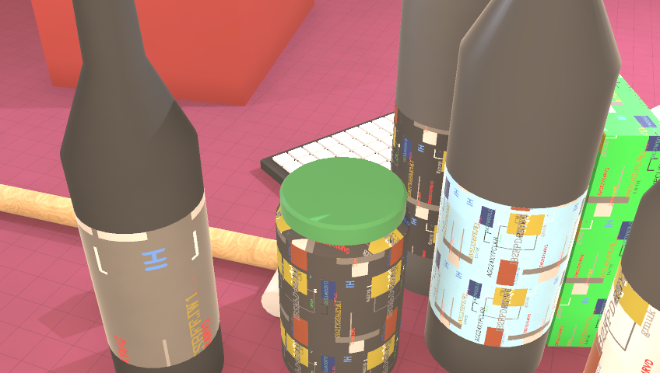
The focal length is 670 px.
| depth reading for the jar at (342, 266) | 15 in |
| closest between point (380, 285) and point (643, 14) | point (380, 285) |
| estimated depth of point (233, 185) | 27 in |
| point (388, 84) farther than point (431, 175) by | 15 in |
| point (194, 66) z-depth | 32 in |
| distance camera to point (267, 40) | 35 in |
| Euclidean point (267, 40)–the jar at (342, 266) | 22 in |
